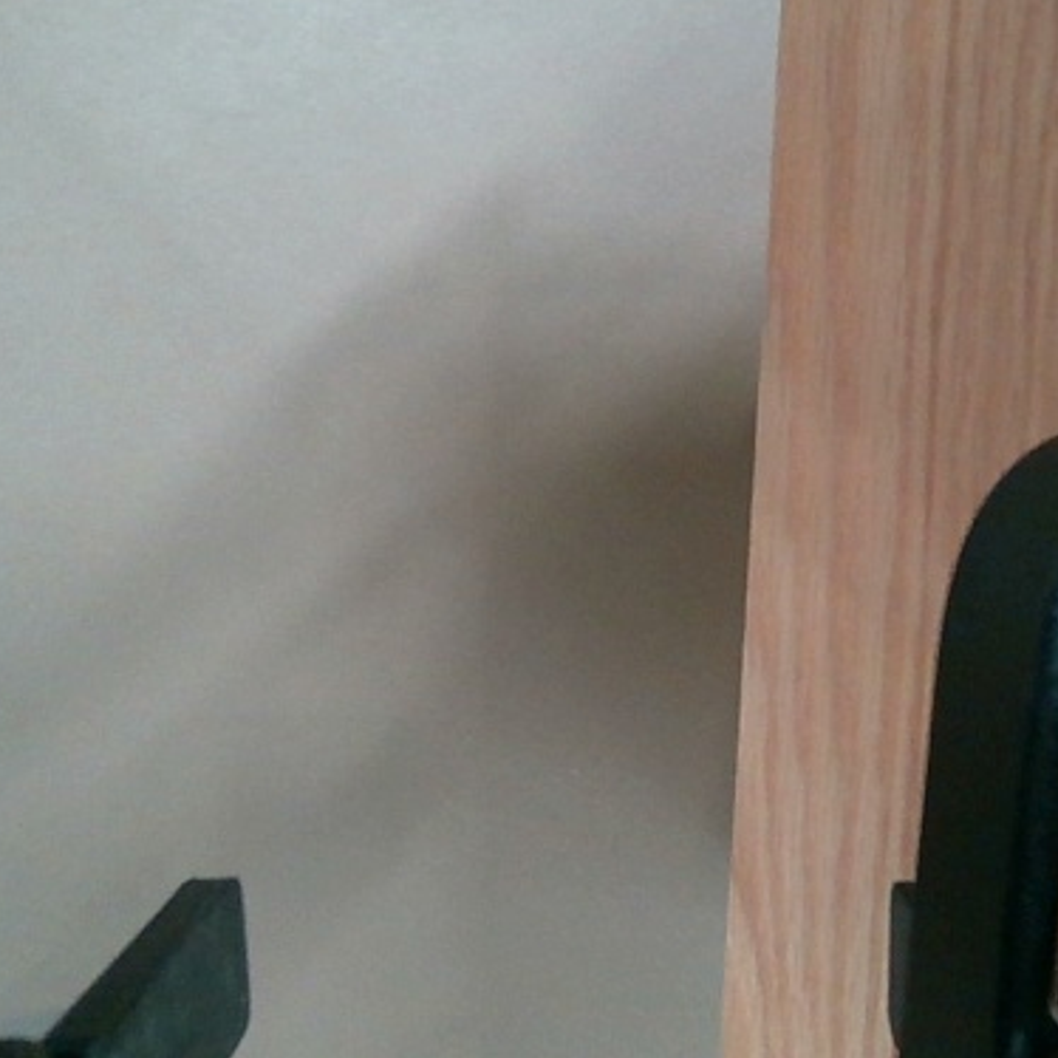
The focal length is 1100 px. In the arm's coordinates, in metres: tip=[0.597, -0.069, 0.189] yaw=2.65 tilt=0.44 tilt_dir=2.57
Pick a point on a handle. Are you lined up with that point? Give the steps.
Handle: at (1045, 728)
Going straight down, the gripper lands at: (333, 550)
Offset right in the picture ~ 0.017 m
Offset up in the picture ~ 0.044 m, ignoring height (the point only appears below the landing spot because of the viewpoint)
Picture right, in the arm's axes = (cos(yaw), sin(yaw)) = (cos(2.65), sin(2.65)) = (-0.882, 0.472)
Picture up, in the arm's axes = (-sin(yaw), cos(yaw)) = (-0.472, -0.882)
Move = offset right * picture right + offset up * picture up = 0.017 * (-0.882, 0.472) + 0.044 * (-0.472, -0.882) = (-0.036, -0.031) m
Goal = tip + move = (0.597, -0.069) + (-0.036, -0.031) = (0.561, -0.100) m
Distance to move = sqrt((-0.036)**2 + (-0.031)**2) = 0.048 m
Lined up (within 0.02 m)? 0.048 >= 0.02, so no
